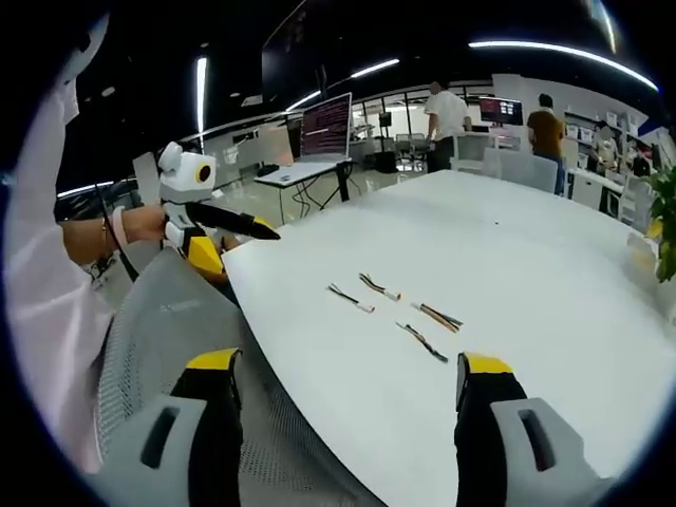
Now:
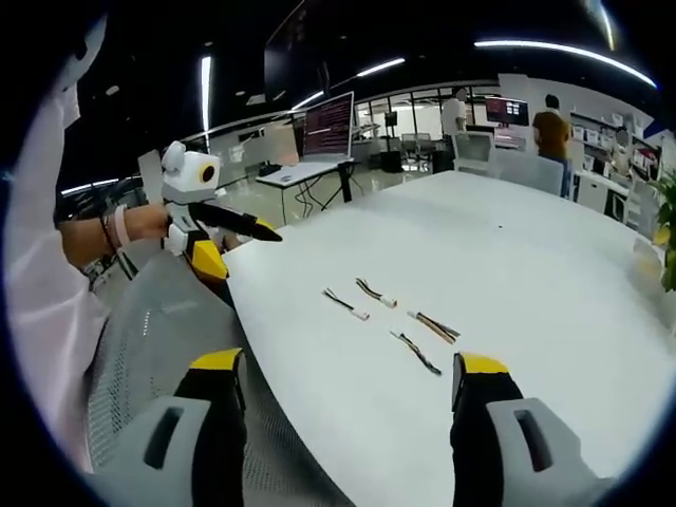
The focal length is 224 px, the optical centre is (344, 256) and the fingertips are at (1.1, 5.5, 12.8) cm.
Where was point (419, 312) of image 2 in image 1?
[422, 303]
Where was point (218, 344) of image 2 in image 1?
[218, 343]
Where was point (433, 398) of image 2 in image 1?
[438, 386]
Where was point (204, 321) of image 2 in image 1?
[208, 319]
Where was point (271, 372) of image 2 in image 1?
[279, 367]
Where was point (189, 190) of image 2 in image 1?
[186, 190]
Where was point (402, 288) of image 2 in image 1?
[405, 282]
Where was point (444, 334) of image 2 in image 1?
[447, 323]
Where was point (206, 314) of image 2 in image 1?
[210, 312]
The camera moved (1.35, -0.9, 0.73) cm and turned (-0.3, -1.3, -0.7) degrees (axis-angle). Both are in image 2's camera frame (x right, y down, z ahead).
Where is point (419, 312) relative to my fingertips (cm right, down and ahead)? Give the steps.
Same point in image 1: (422, 303)
Lens distortion: small
Without the rotation = (422, 303) rotated by (0.3, 1.3, 0.7) degrees = (427, 303)
Disparity in y = 303 - 312 = -9 px, too small to triangulate
Depth ≈ 29.0 cm
Right of the camera ≈ 10.3 cm
Down from the camera ≈ 7.7 cm
Offset = (right, down, depth) - fingertips = (10.3, 7.7, 29.0) - (1.1, 5.5, 12.8) = (9.2, 2.2, 16.2) cm
Would closing now pinch that exact spot? no
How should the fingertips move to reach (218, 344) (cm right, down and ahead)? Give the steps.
Same point in image 1: (218, 343)
Lens distortion: too large to triangulate
Depth ≈ 23.3 cm
Right of the camera ≈ -16.0 cm
Down from the camera ≈ 11.1 cm
Offset = (right, down, depth) - fingertips = (-16.0, 11.1, 23.3) - (1.1, 5.5, 12.8) = (-17.1, 5.6, 10.5) cm
Would closing now pinch that exact spot? no
